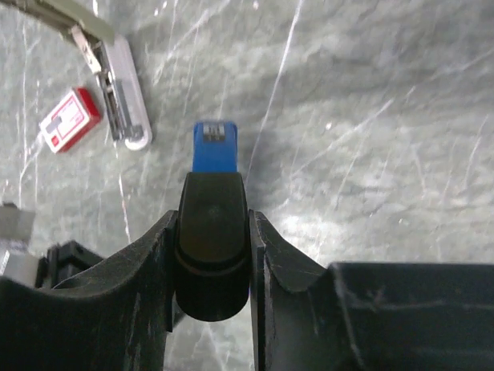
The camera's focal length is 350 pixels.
The small red-and-white cardboard box at (70, 118) and the olive metal bar at (40, 3) sit about 12.2 cm from each other.
For the small red-and-white cardboard box, the width is 4.1 cm.
Between the olive metal bar and the small red-and-white cardboard box, the more distant from the lens is the small red-and-white cardboard box.
